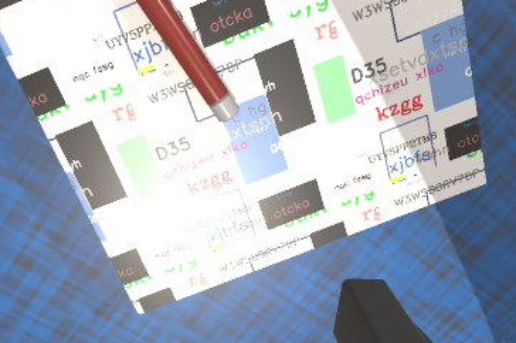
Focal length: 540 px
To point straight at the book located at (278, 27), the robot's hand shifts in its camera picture up.
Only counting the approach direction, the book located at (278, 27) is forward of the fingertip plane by 0.12 m.
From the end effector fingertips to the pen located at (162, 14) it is 0.12 m.
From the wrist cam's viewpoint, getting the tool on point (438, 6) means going up.
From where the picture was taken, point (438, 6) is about 0.20 m away.
